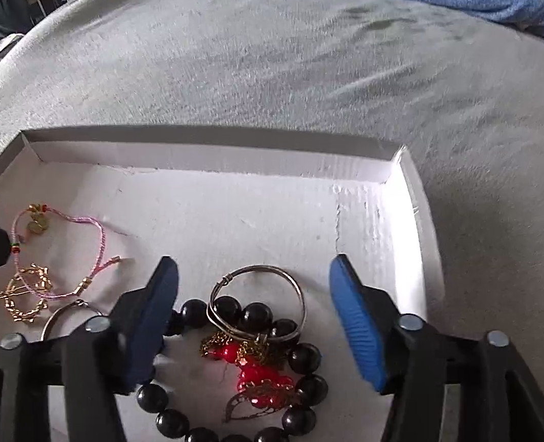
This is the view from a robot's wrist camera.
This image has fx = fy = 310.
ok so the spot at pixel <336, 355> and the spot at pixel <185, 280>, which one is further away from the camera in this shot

spot at pixel <185, 280>

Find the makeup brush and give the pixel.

not in this picture

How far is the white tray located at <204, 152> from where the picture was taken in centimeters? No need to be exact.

19

